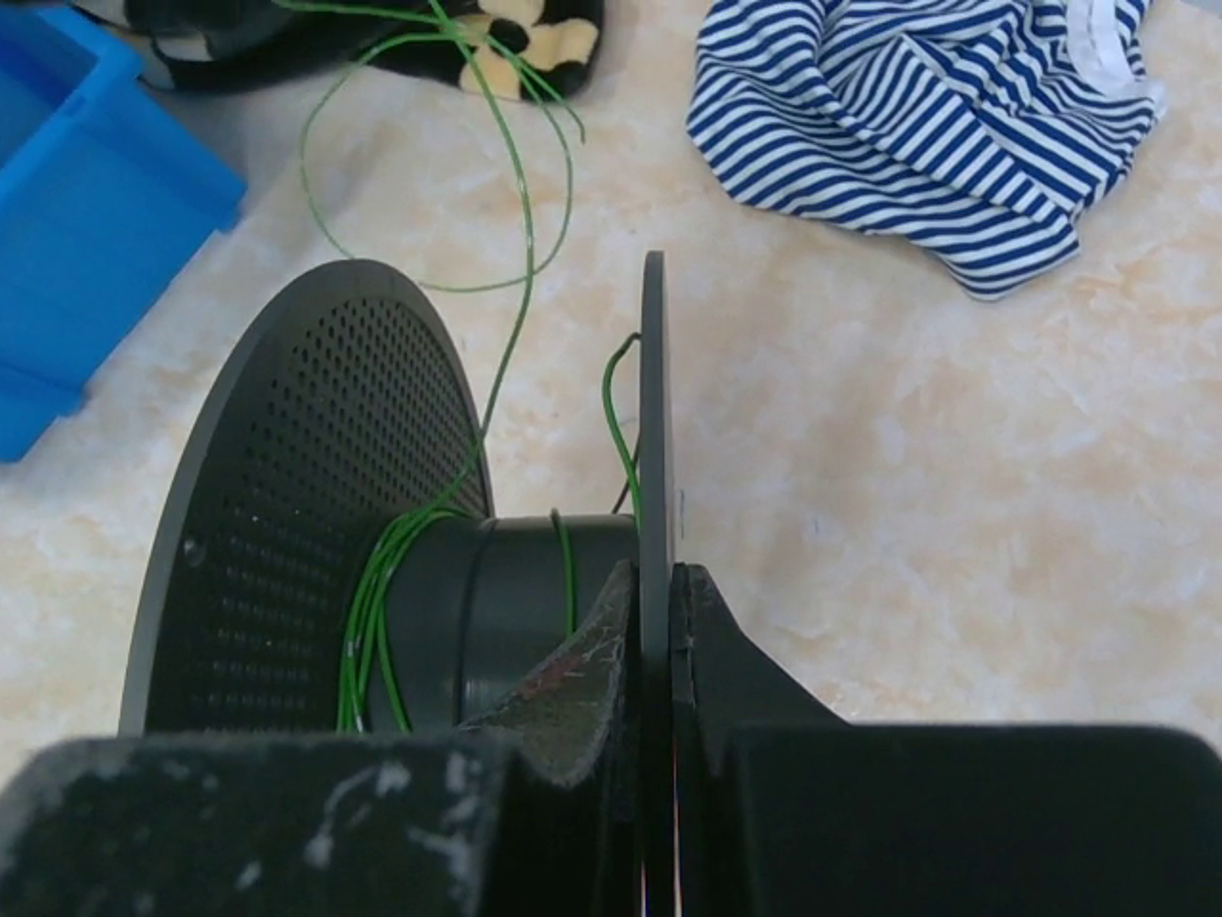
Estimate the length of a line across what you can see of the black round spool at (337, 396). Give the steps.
Actual span ≈ 7.1 cm
Opposite edges: (335, 264), (343, 638)
Apparent span = √((343 - 335)² + (638 - 264)²) = 374 px
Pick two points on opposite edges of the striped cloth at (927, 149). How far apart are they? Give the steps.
Actual span ≈ 21.1 cm
Opposite edges: (701, 149), (1135, 149)
Apparent span = 1135 - 701 = 434 px
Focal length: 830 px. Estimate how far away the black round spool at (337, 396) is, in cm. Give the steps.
Depth = focal length × actual span / apparent span = 830 × 7.1 / 374 = 15.8 cm
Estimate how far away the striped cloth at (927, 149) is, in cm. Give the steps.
Depth = focal length × actual span / apparent span = 830 × 21.1 / 434 = 40.4 cm
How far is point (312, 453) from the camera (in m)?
0.145
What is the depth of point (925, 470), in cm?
40.7
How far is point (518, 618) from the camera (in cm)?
16.2
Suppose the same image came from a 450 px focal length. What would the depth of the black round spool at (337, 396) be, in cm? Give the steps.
Depth = focal length × actual span / apparent span = 450 × 7.1 / 374 = 8.5 cm
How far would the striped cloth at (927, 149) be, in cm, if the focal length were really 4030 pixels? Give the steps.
Depth = focal length × actual span / apparent span = 4030 × 21.1 / 434 = 195.9 cm
